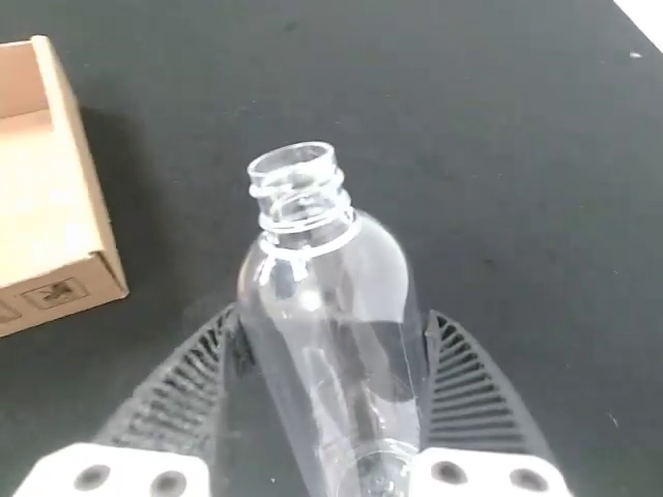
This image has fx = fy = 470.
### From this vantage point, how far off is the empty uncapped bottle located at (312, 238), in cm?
10.5 centimetres

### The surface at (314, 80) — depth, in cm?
33.0 centimetres

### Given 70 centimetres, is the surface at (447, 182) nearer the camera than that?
Yes

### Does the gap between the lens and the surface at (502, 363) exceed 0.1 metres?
Yes

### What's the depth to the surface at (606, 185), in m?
0.298 metres

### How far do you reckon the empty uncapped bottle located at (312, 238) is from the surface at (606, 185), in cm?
26.7 centimetres

